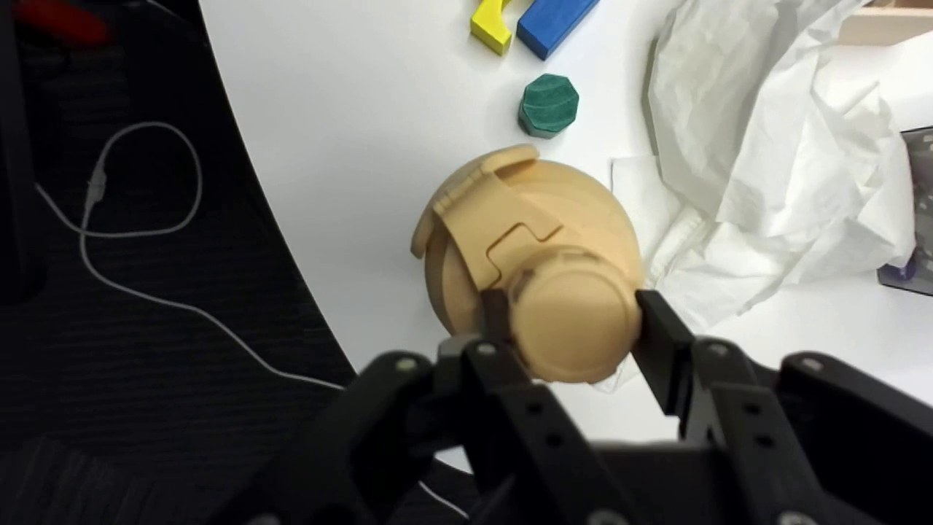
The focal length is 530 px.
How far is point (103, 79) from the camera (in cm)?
121.5
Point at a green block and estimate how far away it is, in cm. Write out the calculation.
Location: (549, 104)
Opposite edges: (543, 138), (554, 75)
Span in the image = sqrt((554 - 543)^2 + (138 - 75)^2) = 64 px
True span: about 4.5 cm
Depth = focal length * true span / span in the image = 530 * 4.5 / 64 = 37.3 cm
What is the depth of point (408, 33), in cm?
41.3
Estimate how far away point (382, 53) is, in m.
0.415
